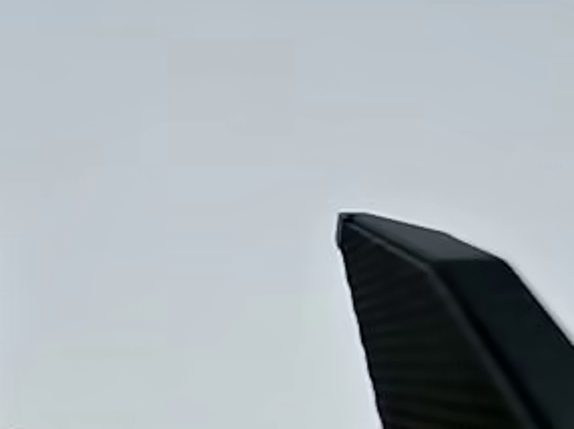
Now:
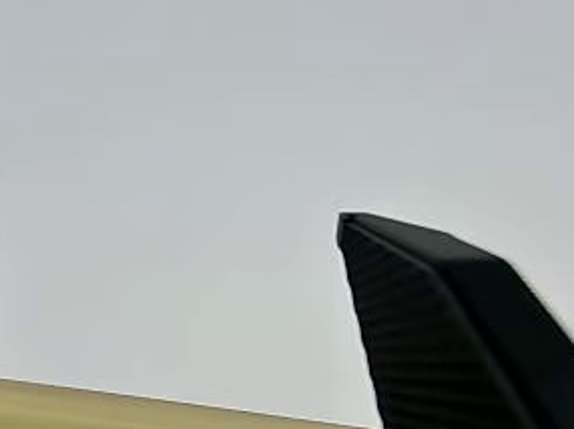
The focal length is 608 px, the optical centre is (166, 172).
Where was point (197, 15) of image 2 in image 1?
[237, 87]
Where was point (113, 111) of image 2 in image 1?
[133, 170]
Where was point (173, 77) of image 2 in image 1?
[201, 146]
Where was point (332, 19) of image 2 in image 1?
[376, 115]
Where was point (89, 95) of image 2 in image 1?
[111, 149]
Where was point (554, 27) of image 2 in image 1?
out of view
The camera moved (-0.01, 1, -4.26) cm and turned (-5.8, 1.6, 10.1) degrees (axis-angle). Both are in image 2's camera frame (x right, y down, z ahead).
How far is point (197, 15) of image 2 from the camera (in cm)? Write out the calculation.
Same point in image 1: (237, 87)
Lens distortion: small
Without the rotation = (237, 87) rotated by (5.8, -1.6, -10.1) degrees = (199, 14)
Disparity in x = 199 - 197 = 2 px, too small to triangulate
Depth by eye ≈ 74.9 cm
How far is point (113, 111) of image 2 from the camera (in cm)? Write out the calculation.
Same point in image 1: (133, 170)
Lens distortion: small
Without the rotation = (133, 170) rotated by (5.8, -1.6, -10.1) degrees = (111, 116)
Disparity in y = 116 - 111 = 5 px, too small to triangulate
Depth by eye ≈ 76.0 cm
